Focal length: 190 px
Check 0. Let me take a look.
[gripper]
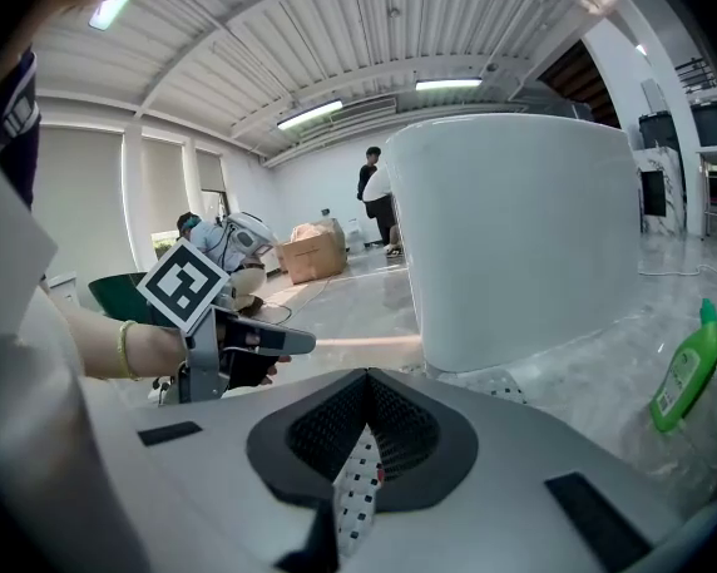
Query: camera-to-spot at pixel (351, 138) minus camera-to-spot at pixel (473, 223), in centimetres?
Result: 327.2 cm.
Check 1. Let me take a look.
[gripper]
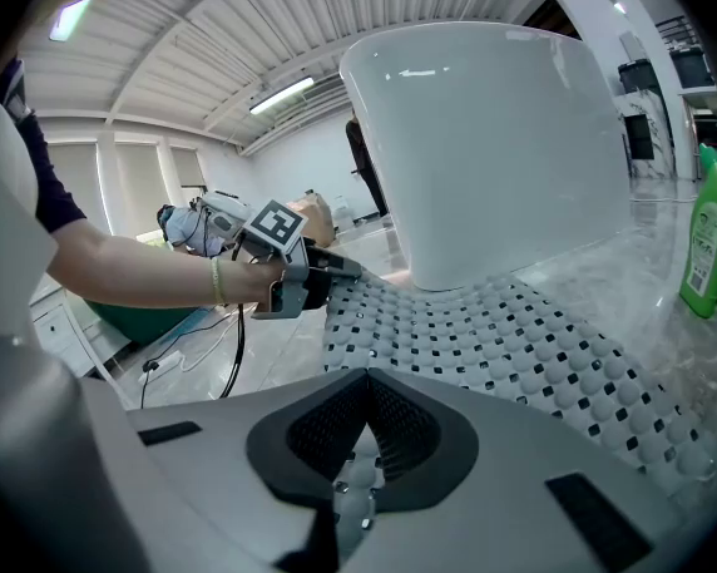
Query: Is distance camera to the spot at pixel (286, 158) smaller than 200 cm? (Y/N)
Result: N.
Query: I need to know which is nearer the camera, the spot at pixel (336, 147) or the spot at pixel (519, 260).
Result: The spot at pixel (519, 260).
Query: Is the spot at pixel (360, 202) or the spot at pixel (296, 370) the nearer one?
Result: The spot at pixel (296, 370).
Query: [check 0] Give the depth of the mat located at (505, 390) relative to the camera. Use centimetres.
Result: 29.8 cm.
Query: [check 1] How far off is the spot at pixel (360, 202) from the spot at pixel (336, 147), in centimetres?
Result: 136.6 cm.
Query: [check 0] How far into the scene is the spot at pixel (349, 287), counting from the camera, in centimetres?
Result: 146.6 cm.
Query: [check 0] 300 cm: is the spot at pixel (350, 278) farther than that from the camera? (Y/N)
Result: N.
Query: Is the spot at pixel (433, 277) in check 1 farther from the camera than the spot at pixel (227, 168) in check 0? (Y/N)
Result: N.
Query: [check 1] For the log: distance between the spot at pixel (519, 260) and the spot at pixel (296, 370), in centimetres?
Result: 53.2 cm.
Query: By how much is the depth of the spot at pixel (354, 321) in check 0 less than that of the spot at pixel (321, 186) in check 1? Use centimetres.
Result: 307.8 cm.
